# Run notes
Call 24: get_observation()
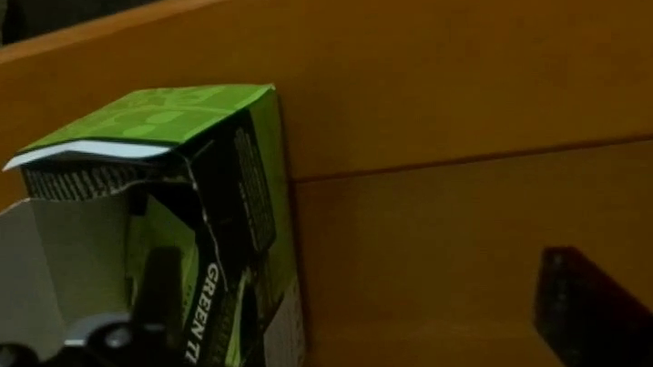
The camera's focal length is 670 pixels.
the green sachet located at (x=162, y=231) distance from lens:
270 mm
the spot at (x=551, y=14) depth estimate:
243 mm
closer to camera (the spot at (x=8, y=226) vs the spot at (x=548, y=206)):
The spot at (x=8, y=226)
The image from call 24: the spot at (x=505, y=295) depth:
283 mm
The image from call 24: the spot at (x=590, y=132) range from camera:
253 mm
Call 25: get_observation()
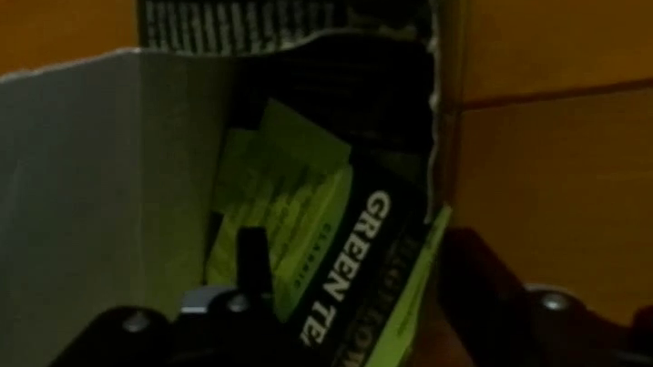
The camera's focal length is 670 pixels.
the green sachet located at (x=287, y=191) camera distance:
198 mm
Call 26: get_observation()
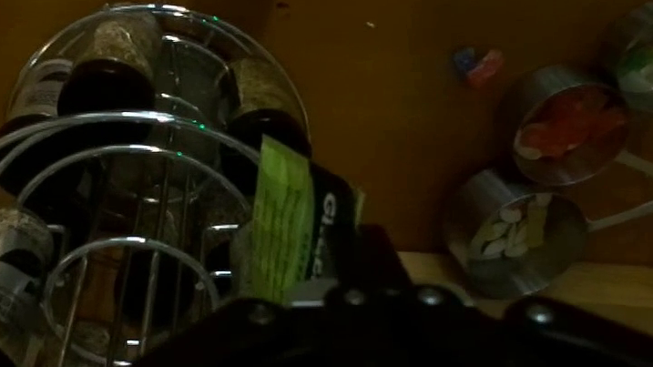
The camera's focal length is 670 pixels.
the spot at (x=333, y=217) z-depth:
183 mm
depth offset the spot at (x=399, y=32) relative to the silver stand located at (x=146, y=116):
146 mm
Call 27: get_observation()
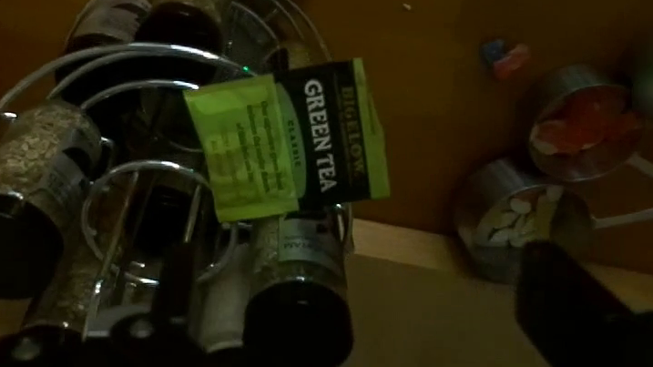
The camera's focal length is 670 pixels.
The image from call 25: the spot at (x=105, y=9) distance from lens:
251 mm
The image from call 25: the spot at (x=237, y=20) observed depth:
142 mm
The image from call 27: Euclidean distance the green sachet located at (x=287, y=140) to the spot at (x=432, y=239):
329 mm
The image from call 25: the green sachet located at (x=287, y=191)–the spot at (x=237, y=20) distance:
68 mm
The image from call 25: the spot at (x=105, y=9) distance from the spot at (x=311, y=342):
152 mm
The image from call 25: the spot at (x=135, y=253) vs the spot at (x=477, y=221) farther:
The spot at (x=477, y=221)
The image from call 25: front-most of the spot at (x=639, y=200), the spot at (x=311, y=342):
The spot at (x=311, y=342)
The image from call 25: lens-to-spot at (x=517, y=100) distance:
222 mm
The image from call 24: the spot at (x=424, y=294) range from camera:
293 mm
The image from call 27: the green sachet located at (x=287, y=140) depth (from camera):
246 mm
